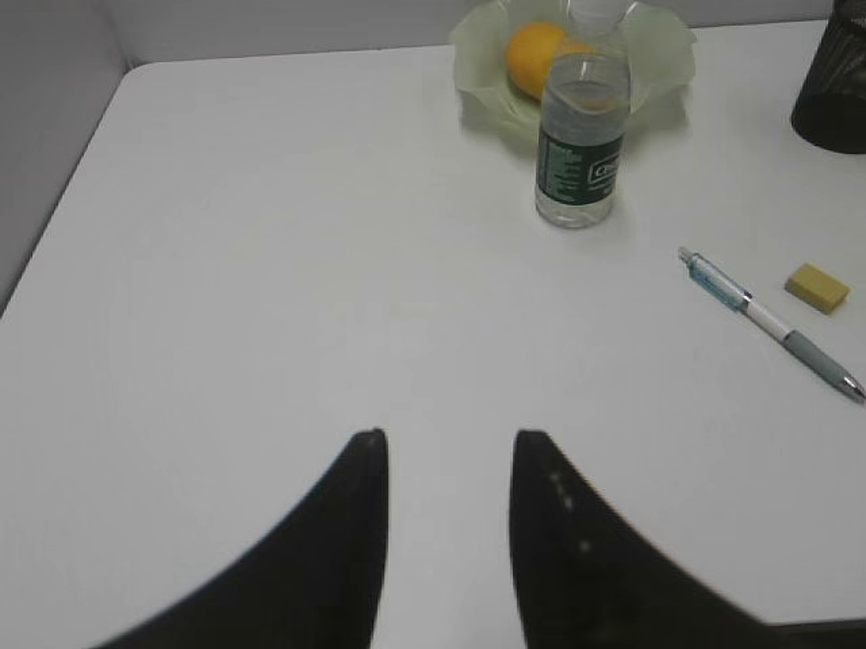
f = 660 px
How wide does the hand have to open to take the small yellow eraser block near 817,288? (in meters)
0.025
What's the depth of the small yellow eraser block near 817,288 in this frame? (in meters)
0.440
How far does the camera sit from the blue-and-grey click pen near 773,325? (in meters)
0.425
